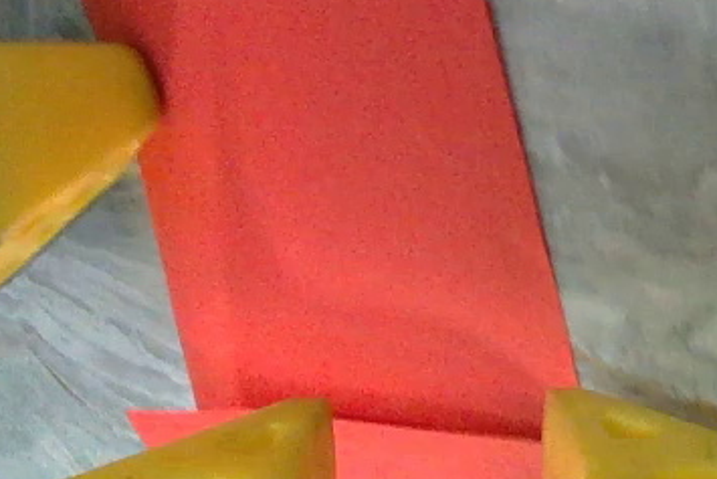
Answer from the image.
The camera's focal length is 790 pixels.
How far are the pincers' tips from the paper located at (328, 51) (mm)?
53 mm from the fingertips.
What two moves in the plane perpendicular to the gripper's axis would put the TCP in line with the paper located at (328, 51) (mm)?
Move the gripper 16 mm to the left and 34 mm up.
